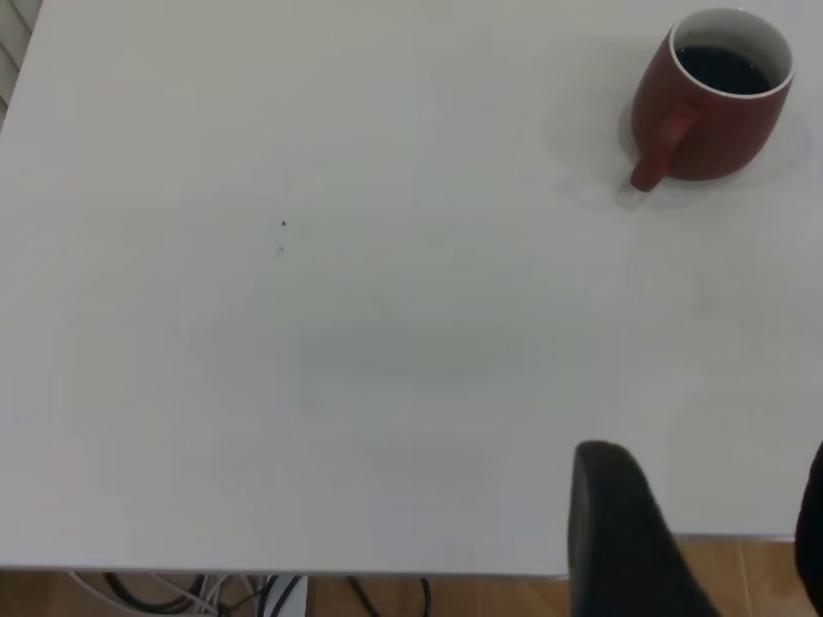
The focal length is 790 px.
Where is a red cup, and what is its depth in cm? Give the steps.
Pixel: (707, 116)
Edges: (644, 76), (768, 138)
Apparent size = √((768 − 644)² + (138 − 76)²) = 139 px
Physical size ≈ 9.1 cm
Distance from the camera = focal length × physical size ÷ apparent size = 790 × 9.1 ÷ 139 = 51.7 cm
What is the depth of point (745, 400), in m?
0.498
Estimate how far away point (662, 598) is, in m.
0.080
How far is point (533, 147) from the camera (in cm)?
58.0
